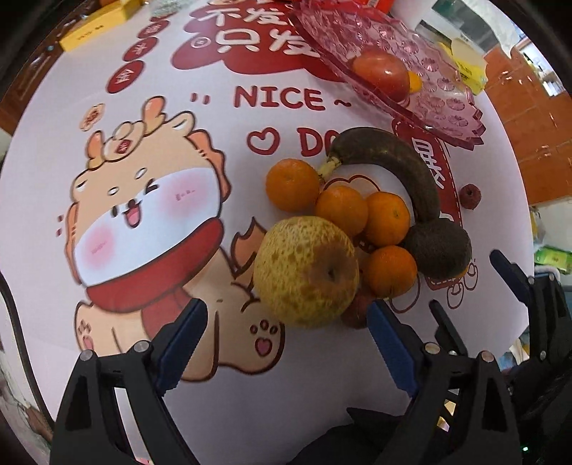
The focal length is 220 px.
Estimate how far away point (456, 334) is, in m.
0.110
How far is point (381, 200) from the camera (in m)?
0.157
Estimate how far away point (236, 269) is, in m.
0.163
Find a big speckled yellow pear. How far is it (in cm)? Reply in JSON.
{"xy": [306, 271], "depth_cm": 11.3}
